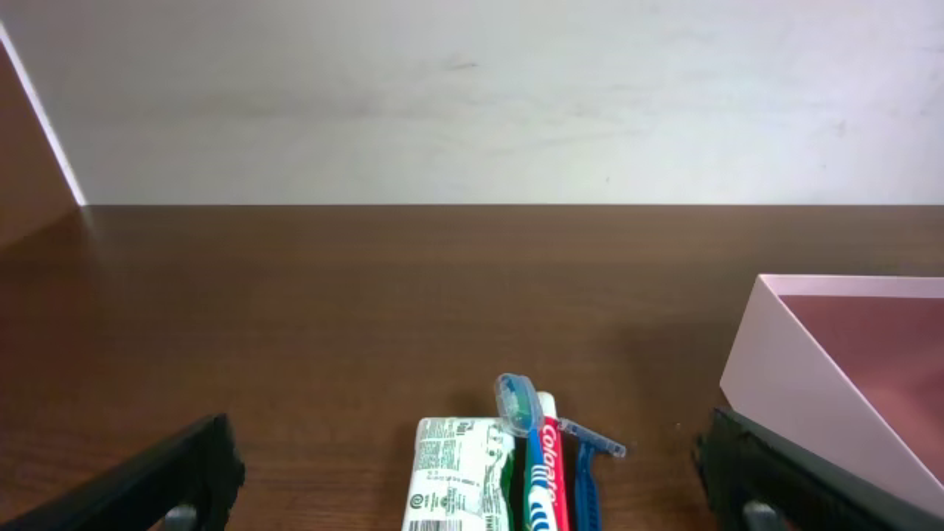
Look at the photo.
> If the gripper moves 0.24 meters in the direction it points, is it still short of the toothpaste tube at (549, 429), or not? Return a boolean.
False
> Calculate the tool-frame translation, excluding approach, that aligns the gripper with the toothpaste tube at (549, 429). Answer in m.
Right by 0.04 meters and down by 0.14 meters.
